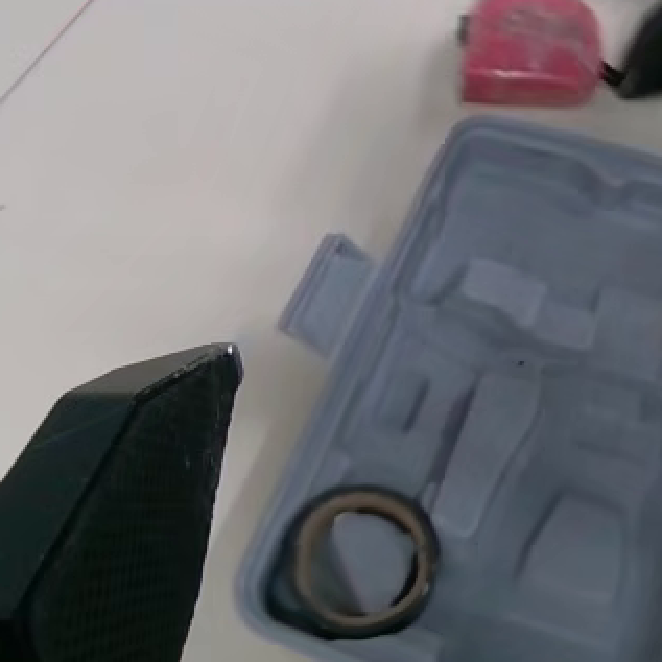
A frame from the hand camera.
**From the camera's view, compared with the dark tape roll, is the tool case at (x=577, y=333) right or left?
1) right
2) left**
1) right

**Is the dark tape roll less than 2.2 in wide from edge to edge?
1) No
2) Yes**
2) Yes

**Does the tool case at (x=577, y=333) need to move down or up in the image so that it reaches the dark tape roll?
1) down
2) up**
1) down

